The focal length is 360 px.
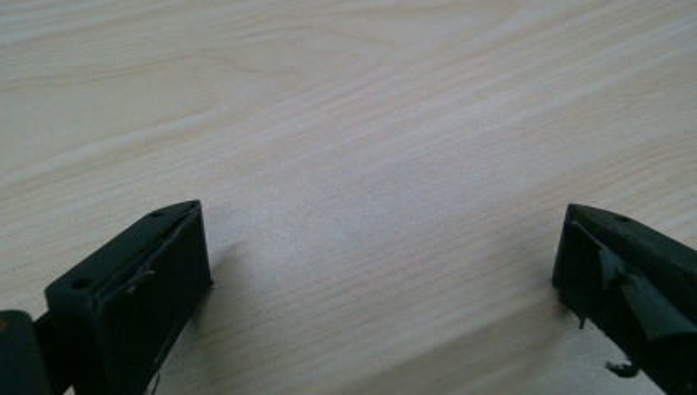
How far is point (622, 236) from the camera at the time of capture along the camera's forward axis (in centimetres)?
6.9

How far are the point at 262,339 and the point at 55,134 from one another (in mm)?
101

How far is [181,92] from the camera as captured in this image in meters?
0.13

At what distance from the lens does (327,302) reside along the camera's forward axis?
96 millimetres

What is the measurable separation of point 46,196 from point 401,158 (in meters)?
0.11

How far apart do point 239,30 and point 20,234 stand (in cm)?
10.1

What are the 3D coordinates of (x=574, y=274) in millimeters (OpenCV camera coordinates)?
(51, 17, 79)

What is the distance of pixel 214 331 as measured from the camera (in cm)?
9.3

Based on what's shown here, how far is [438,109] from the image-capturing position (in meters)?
0.12

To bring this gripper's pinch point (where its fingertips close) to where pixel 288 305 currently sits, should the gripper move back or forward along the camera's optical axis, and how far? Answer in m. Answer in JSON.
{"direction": "back", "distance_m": 0.018}

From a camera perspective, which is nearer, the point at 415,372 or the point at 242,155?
the point at 415,372

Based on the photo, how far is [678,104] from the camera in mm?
123

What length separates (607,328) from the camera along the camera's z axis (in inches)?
2.80

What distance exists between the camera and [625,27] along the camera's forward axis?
14.1 cm

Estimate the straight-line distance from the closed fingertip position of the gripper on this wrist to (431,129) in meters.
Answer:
0.04

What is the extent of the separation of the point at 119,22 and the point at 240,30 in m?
0.05

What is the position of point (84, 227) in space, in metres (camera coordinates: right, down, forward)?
(-0.079, 0.009, 0.106)

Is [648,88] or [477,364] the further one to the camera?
[648,88]

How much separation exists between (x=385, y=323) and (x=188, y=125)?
0.09 meters

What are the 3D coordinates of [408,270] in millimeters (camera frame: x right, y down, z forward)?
(17, 20, 99)

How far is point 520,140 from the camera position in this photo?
0.383 feet

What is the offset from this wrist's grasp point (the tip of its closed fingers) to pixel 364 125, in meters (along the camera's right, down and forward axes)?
(-0.004, -0.032, 0.006)

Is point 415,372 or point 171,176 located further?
point 171,176

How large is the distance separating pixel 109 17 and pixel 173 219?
0.395 feet

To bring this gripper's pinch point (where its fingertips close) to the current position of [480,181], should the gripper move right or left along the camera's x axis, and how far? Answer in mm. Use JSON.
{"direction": "right", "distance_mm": 31}
